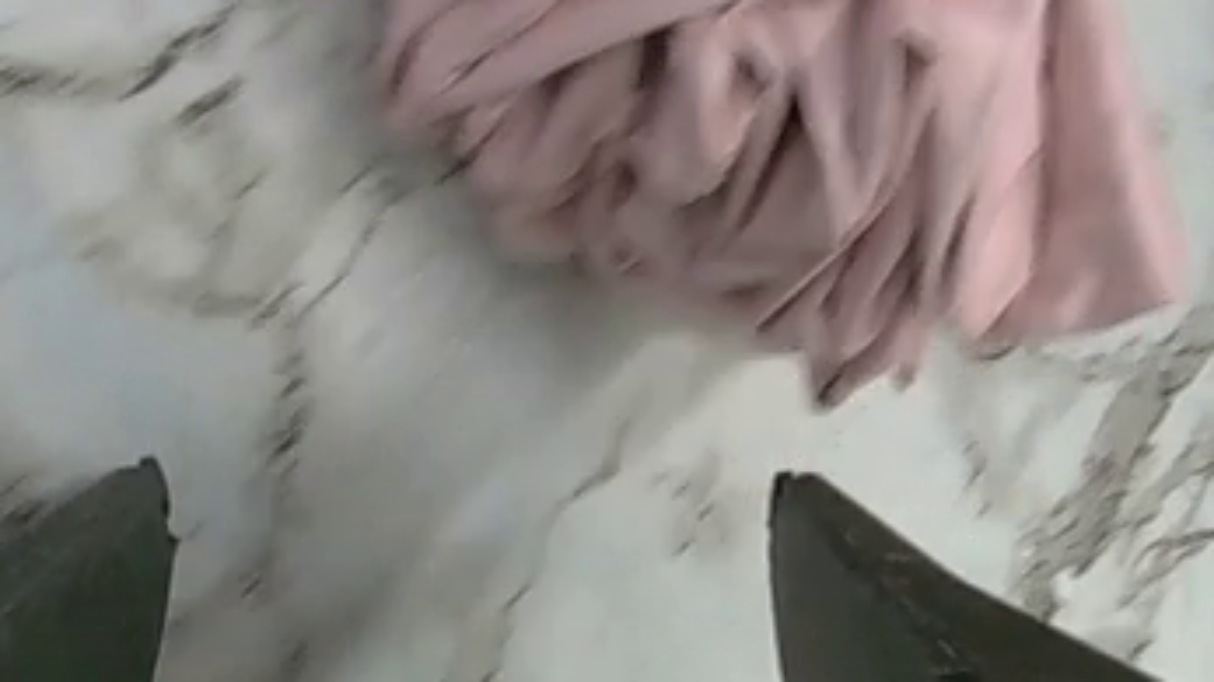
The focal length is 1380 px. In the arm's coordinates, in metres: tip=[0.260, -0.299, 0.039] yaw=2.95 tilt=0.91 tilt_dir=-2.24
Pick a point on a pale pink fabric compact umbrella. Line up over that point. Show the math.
Pale pink fabric compact umbrella: pixel (764, 40)
Spot straight below the gripper: (376, 469)
Gap right in the image ≈ 0.017 m
Gap up in the image ≈ 0.048 m
Image right, in the arm's axes = (cos(yaw), sin(yaw)) = (cos(2.95), sin(2.95)) = (-0.982, 0.190)
Image up, in the arm's axes = (-sin(yaw), cos(yaw)) = (-0.190, -0.982)
Move = gap right × image right + gap up × image up = 0.017 × (-0.982, 0.190) + 0.048 × (-0.190, -0.982) = (-0.026, -0.044) m
New position = tip + move = (0.260, -0.299) + (-0.026, -0.044) = (0.234, -0.343) m
Length of the move = √((-0.026)² + (-0.044)²) = 0.051 m
Lined up to begin with (within 0.02 m)? 0.051 ≥ 0.02, so no
